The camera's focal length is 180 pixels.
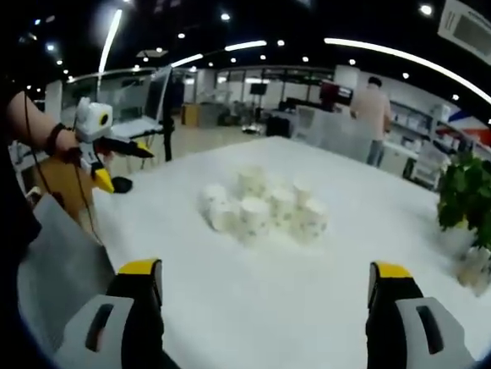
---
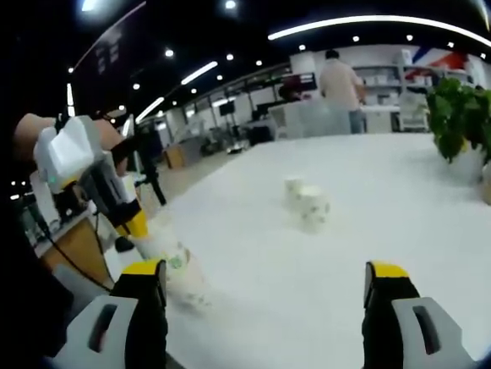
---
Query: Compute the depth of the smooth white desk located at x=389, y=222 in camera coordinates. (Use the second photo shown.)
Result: Maybe 0.261 metres.
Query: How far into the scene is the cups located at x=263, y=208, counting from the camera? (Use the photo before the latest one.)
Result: Close to 0.318 metres.
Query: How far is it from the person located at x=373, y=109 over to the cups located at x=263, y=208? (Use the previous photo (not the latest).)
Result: It comes to 2.283 metres.
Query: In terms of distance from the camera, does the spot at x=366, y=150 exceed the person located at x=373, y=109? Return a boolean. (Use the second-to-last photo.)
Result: False
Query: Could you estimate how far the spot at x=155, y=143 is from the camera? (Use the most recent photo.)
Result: Estimated at 5.488 metres.
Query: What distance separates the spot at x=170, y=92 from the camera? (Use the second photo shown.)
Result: About 4.886 metres.
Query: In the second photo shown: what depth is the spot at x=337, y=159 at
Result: Close to 0.634 metres.
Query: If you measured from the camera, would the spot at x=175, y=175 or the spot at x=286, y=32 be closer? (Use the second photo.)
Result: the spot at x=286, y=32
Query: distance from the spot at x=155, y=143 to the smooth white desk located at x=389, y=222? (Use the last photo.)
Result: About 6.387 metres, straight-line.
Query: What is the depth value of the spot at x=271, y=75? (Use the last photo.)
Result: It's roughly 4.698 metres from the lens.
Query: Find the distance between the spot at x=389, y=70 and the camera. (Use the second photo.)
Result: About 2.743 metres from the camera.
